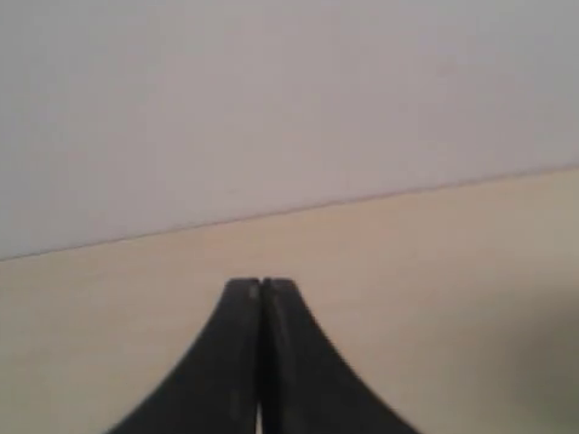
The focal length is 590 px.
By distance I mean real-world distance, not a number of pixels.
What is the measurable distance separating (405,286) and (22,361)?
28.5cm

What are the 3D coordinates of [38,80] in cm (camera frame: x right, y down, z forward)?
(-16.4, -8.9, 37.8)

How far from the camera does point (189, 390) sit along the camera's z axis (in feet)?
0.257

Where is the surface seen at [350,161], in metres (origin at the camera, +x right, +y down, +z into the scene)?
(0.050, -0.045, 0.486)

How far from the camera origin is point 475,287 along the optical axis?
44.2 centimetres

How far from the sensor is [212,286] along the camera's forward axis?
1.527 ft

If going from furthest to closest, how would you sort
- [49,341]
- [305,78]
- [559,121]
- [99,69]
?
[559,121], [49,341], [305,78], [99,69]

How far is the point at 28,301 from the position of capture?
47.6 centimetres

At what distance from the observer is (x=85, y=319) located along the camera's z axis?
1.504 feet

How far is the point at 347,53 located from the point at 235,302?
33.1 centimetres

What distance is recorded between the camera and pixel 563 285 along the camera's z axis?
1.433 ft

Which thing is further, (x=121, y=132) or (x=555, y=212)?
(x=555, y=212)

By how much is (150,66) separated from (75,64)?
4.8 cm

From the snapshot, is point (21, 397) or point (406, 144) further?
point (406, 144)

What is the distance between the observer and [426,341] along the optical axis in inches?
16.48

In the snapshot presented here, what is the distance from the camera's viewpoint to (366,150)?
0.479m

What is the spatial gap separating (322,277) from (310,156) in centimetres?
9.4

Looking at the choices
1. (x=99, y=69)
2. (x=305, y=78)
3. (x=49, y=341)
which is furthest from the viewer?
(x=49, y=341)

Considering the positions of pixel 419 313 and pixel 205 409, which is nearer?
pixel 205 409

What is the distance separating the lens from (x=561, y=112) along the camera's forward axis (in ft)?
1.589

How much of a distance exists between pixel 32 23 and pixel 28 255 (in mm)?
226

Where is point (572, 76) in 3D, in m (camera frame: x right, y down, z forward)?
(0.214, -0.107, 0.459)

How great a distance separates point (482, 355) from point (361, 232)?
13.0 cm
